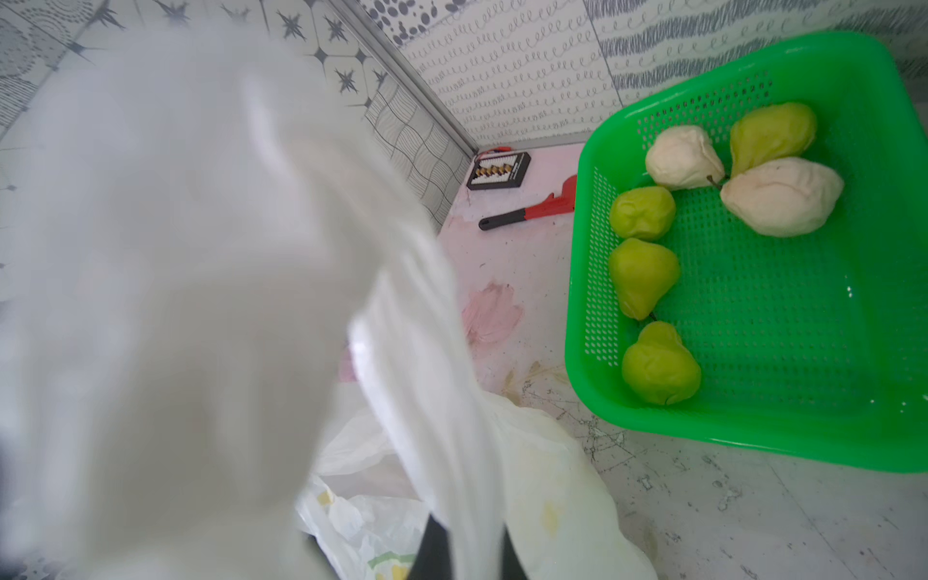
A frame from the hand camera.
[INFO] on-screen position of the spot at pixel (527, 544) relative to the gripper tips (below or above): below
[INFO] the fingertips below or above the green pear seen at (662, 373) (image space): below
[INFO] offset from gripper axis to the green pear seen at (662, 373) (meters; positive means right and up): [0.19, -0.13]
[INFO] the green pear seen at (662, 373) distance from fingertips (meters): 0.30
